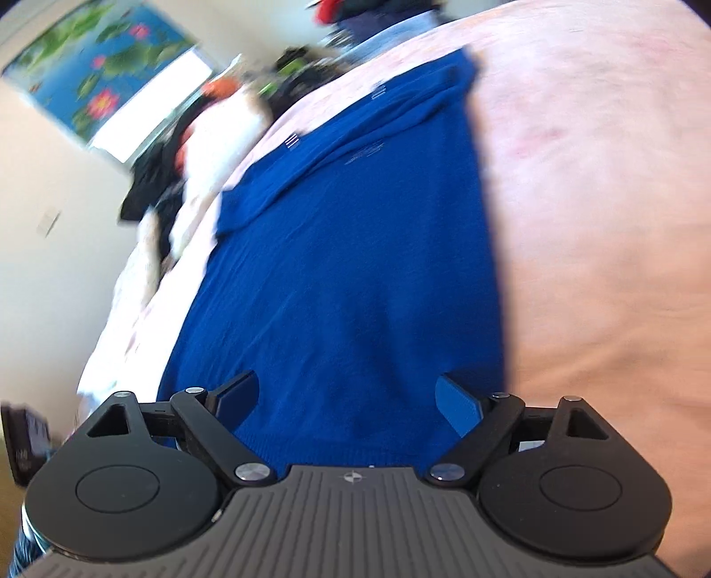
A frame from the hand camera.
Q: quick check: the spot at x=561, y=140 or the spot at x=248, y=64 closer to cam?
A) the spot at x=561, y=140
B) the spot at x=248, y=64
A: A) the spot at x=561, y=140
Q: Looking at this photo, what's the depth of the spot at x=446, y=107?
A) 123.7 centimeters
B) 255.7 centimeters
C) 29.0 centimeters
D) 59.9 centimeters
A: C) 29.0 centimeters
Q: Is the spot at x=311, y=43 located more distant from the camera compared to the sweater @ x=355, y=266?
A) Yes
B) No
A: A) Yes
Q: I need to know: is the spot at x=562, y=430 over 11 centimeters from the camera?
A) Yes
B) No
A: B) No
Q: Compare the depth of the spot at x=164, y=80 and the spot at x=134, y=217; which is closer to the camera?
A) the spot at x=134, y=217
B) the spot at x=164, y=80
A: A) the spot at x=134, y=217
